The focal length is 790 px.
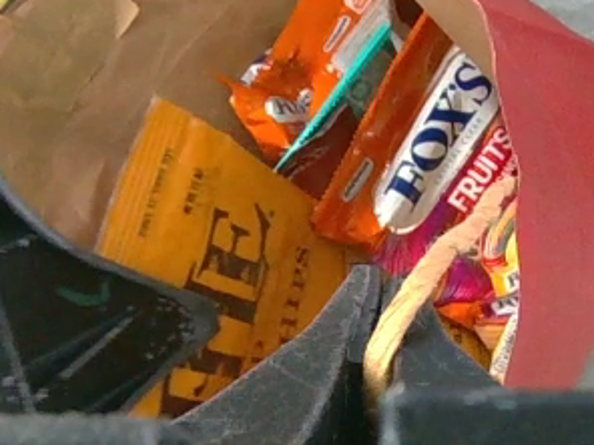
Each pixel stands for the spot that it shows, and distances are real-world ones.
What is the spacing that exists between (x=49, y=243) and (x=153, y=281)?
0.128 feet

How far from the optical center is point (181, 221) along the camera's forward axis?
0.898 feet

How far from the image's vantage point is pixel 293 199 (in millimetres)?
329

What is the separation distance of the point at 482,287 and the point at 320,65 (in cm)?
13.8

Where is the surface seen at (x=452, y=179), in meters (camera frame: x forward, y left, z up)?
(0.365, -0.073, 0.020)

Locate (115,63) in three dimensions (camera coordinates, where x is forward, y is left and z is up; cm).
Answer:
(37.7, 8.3, 7.4)

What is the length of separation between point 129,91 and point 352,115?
0.355 ft

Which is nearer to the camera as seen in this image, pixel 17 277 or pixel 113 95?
pixel 17 277

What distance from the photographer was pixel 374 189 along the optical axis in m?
0.361

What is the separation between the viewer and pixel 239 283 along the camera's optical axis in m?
0.300

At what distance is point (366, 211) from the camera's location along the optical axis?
1.182ft

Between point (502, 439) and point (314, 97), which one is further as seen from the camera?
point (314, 97)

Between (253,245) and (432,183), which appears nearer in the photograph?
(253,245)

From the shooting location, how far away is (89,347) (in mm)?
232

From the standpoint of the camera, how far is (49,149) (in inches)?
14.70

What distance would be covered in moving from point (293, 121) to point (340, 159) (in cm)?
3.8

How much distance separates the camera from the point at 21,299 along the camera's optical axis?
0.213 metres
